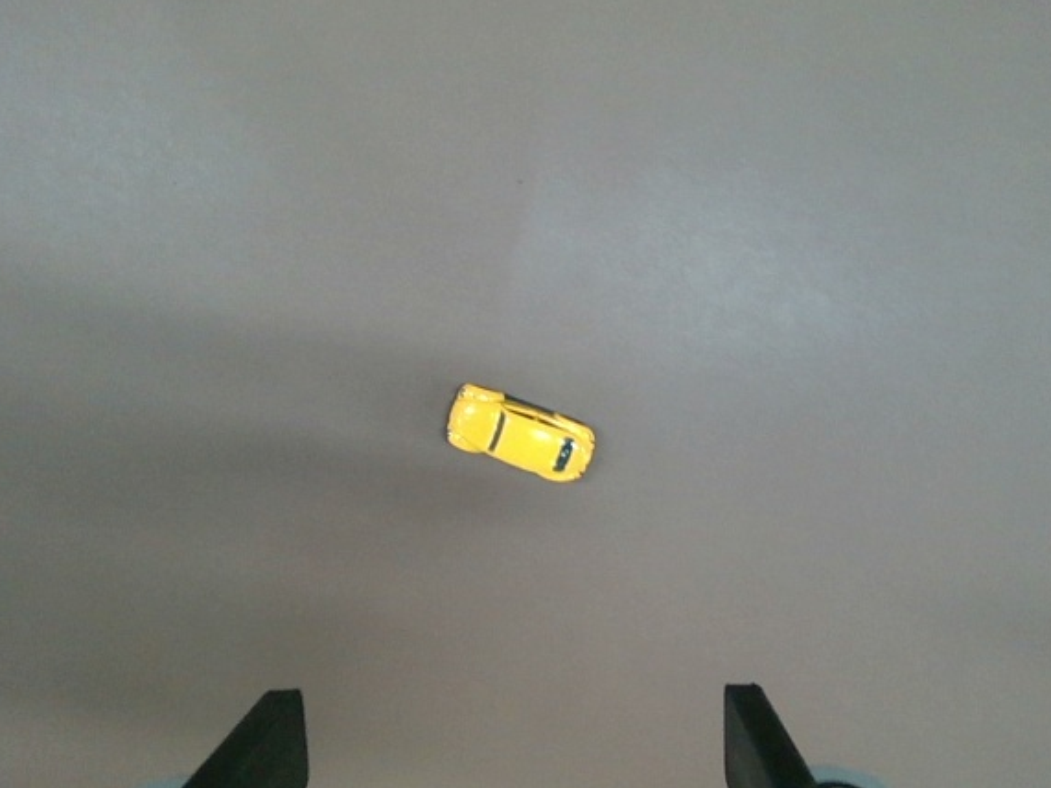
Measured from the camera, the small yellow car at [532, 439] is 48.5 cm away.
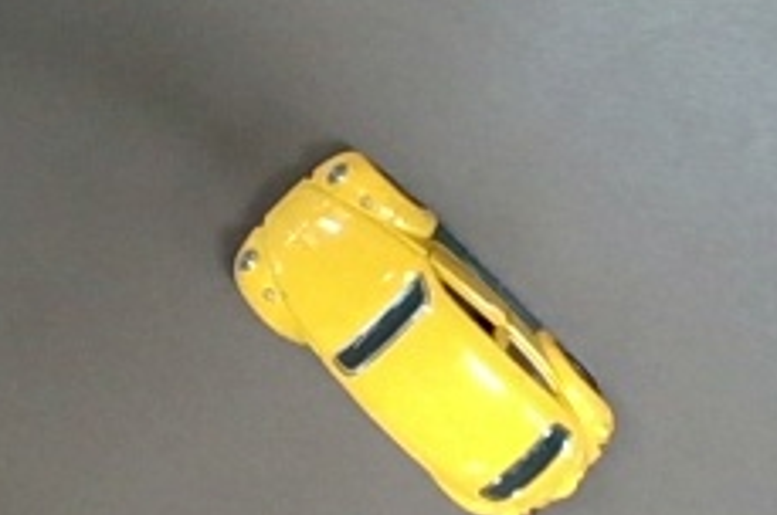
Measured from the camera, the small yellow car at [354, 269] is 30.0 cm away.
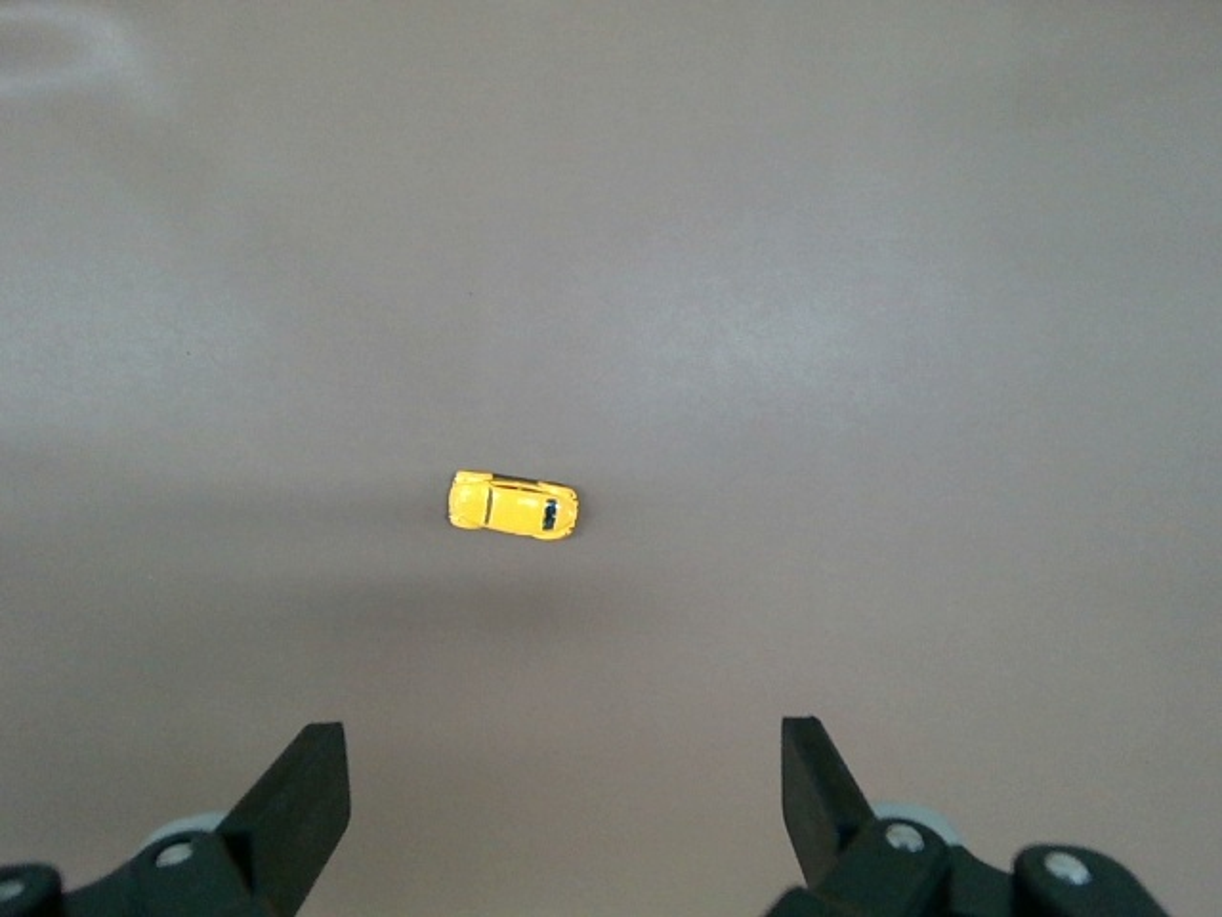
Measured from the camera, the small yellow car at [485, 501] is 58.2 cm away.
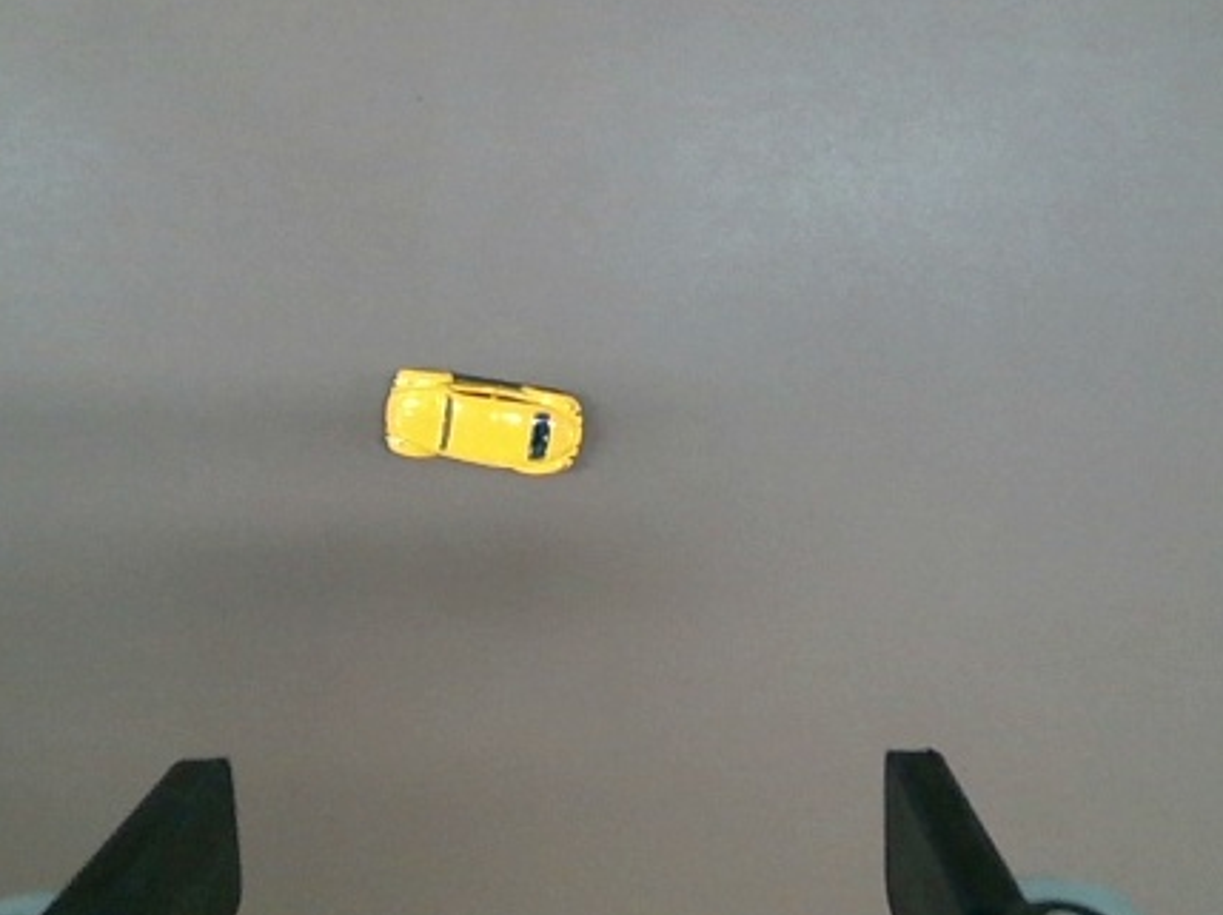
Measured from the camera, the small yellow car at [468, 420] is 56.7 cm away.
